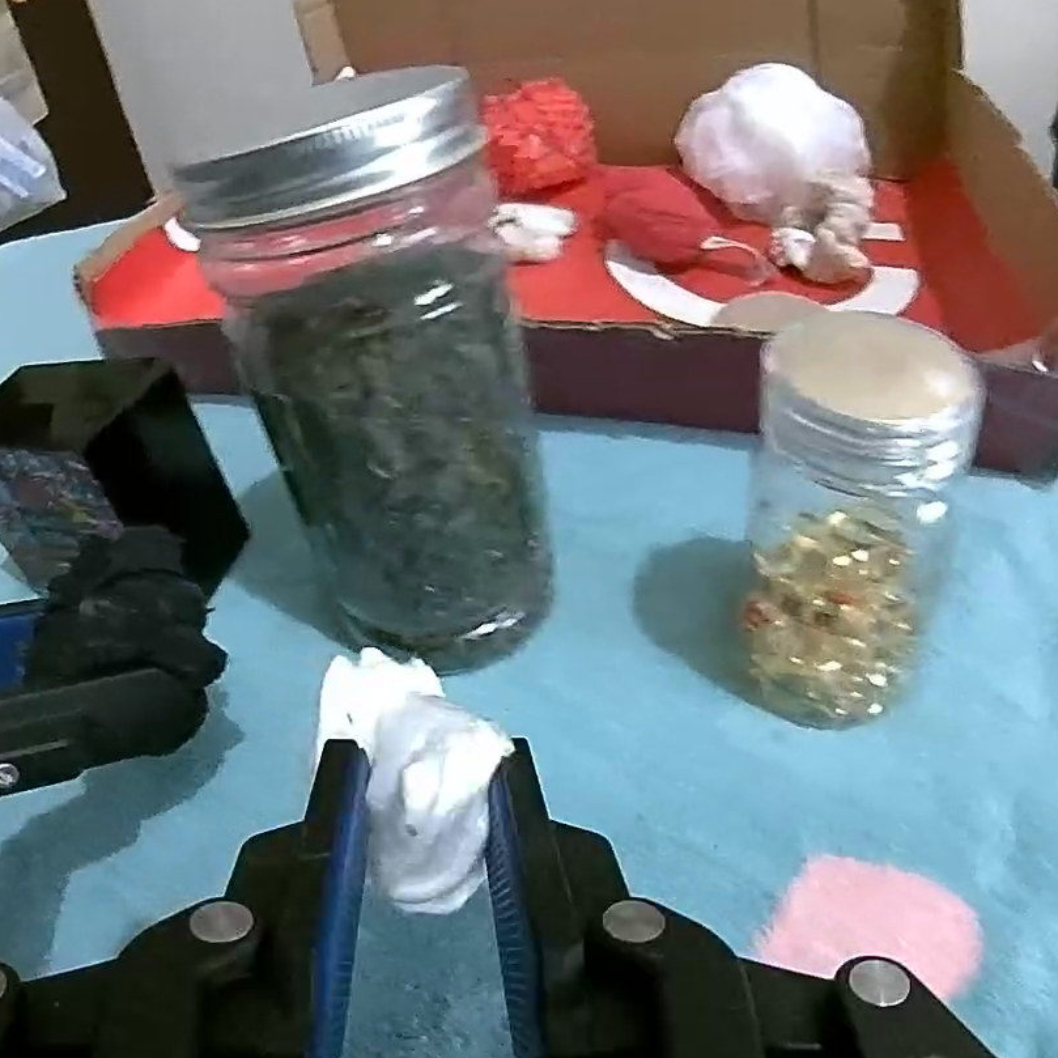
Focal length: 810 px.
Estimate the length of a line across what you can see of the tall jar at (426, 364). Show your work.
Physical size ≈ 5.2 cm
Edge pixels: (260, 415), (519, 337)
Apparent size = √((519 - 260)² + (415 - 337)²) = 270 px
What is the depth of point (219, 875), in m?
0.162
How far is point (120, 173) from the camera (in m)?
1.559
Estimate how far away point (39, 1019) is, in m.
0.064
